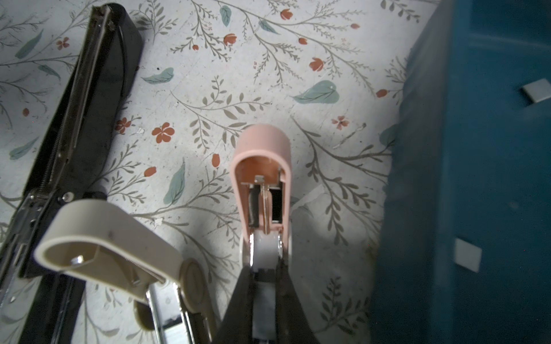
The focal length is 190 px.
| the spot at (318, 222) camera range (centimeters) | 12.3 |
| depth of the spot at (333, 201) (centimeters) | 12.5 |
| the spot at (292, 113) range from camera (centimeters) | 14.4 |
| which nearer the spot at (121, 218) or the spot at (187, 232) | spot at (121, 218) |
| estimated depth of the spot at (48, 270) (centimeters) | 11.1 |
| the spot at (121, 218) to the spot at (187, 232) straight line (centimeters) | 5.7 |
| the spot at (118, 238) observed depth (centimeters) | 7.1 |
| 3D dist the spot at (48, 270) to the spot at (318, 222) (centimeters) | 16.1 |
